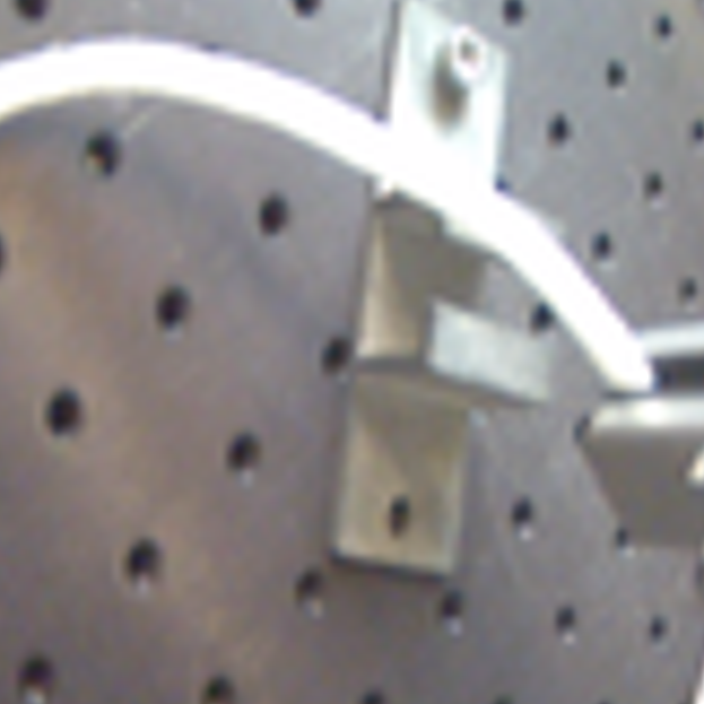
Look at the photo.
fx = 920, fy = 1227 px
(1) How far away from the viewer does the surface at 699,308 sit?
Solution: The surface at 699,308 has a depth from the camera of 9.2 in.
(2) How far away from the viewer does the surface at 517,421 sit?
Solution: The surface at 517,421 has a depth from the camera of 7.9 in.
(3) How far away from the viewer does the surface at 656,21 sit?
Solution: The surface at 656,21 has a depth from the camera of 9.0 in.
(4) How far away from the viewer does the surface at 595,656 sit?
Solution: The surface at 595,656 has a depth from the camera of 8.3 in.
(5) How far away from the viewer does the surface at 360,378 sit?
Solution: The surface at 360,378 has a depth from the camera of 6.9 in.
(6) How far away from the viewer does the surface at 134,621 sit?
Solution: The surface at 134,621 has a depth from the camera of 6.1 in.
